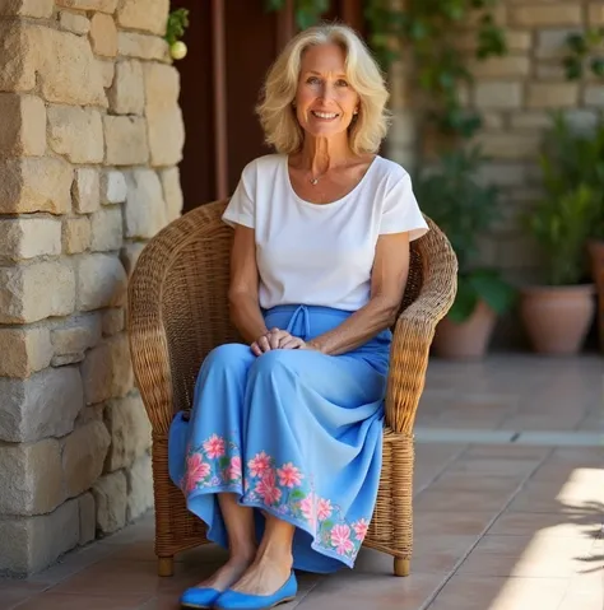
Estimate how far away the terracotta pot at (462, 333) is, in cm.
1100.8
